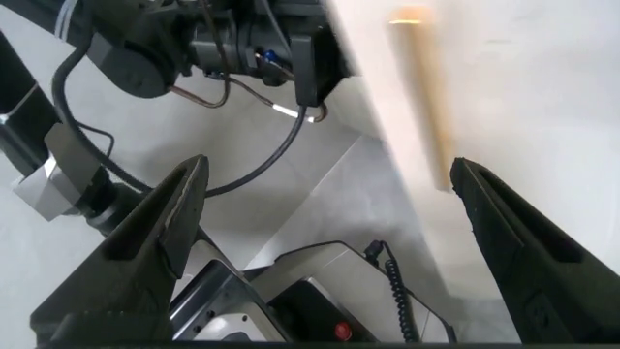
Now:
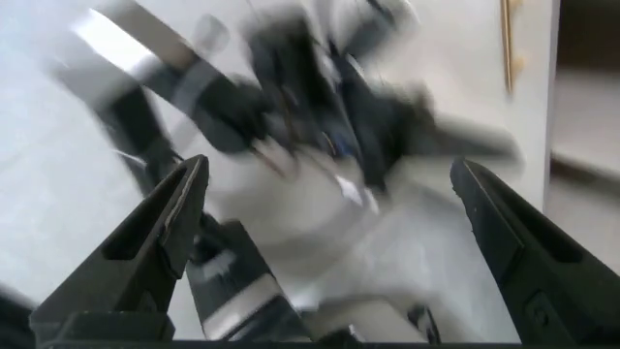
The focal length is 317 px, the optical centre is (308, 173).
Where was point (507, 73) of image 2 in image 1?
out of view
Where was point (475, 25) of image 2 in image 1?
out of view
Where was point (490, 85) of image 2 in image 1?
out of view
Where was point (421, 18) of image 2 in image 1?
out of view
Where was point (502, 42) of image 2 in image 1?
out of view
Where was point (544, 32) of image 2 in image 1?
out of view
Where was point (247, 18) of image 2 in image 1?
out of view
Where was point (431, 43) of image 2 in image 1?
out of view
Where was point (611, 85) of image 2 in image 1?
out of view
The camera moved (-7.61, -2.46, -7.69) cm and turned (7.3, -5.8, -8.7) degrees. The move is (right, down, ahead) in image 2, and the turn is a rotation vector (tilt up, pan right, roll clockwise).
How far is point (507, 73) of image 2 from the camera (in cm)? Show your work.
Same point in image 1: out of view, so can't triangulate
Estimated depth: about 49.7 cm
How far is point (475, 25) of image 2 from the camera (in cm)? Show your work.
Same point in image 1: out of view, so can't triangulate
Estimated depth: about 49.1 cm
